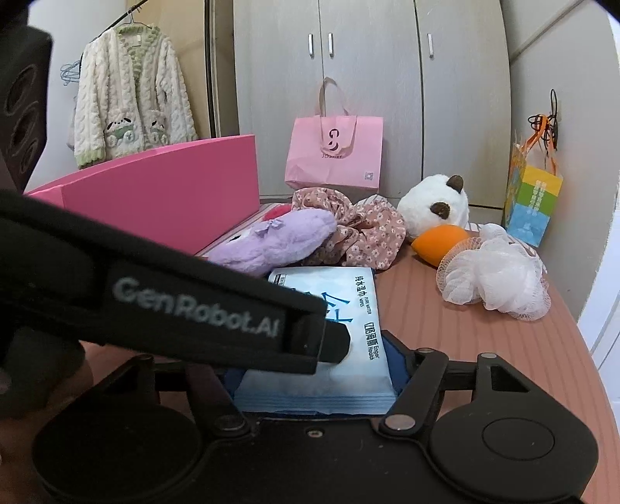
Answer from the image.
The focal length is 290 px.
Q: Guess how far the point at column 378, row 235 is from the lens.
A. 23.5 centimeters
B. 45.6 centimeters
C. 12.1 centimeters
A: A
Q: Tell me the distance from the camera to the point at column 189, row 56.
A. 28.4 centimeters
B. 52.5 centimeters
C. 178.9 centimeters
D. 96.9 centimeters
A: D
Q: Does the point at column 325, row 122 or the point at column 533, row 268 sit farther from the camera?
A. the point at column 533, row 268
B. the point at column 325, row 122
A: B
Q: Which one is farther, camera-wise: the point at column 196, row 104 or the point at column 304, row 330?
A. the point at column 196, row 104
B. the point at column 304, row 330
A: A
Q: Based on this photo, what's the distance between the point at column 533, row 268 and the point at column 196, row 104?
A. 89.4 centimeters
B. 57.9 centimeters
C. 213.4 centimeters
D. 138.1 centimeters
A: D
